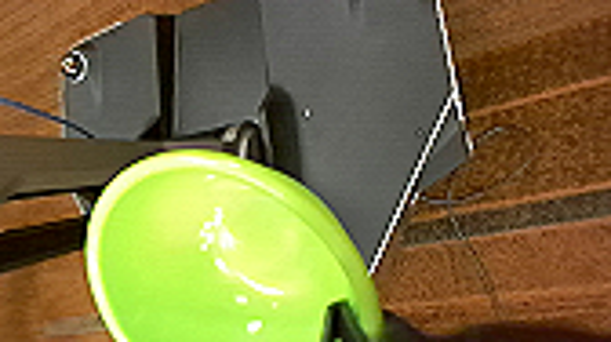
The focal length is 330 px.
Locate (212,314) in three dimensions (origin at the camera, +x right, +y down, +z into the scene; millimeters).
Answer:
(-43, 68, 155)

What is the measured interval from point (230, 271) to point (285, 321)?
35 millimetres

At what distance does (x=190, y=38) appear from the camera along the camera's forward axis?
56.6 centimetres

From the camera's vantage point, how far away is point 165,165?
122 mm

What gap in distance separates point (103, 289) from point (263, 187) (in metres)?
0.088

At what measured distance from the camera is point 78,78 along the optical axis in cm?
58.9

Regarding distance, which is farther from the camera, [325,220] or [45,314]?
[45,314]

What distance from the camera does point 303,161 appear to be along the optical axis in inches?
16.93

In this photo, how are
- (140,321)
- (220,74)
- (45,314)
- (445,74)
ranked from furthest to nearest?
(45,314), (220,74), (445,74), (140,321)

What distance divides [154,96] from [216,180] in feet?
1.499

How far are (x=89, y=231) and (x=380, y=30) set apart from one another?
38.5 centimetres

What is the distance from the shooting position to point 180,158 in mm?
119

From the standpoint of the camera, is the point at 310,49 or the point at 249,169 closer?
the point at 249,169

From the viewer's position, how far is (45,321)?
44.05 inches

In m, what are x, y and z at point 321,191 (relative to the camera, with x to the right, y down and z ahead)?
(0.022, 0.026, 0.420)

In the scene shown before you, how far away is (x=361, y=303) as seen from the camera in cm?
11.2

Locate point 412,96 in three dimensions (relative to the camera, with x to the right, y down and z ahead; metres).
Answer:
(0.129, -0.089, 0.393)

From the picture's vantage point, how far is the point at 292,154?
435mm

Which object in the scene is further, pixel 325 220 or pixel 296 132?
pixel 296 132

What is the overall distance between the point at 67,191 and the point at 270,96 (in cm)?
26.1

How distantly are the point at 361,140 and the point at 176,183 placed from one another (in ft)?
0.989

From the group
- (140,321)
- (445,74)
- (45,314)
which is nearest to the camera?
(140,321)

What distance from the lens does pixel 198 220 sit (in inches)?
6.02
